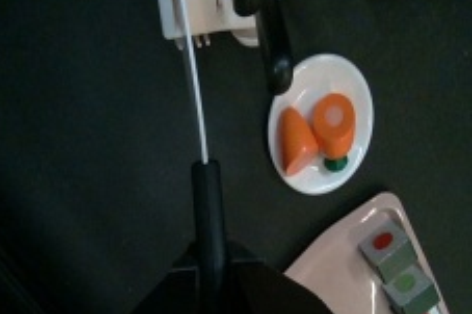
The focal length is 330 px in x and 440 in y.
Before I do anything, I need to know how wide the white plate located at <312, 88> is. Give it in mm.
97 millimeters
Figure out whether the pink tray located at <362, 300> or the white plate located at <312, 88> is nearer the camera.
the white plate
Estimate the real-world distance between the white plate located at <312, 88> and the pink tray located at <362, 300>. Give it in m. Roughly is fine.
0.18 meters
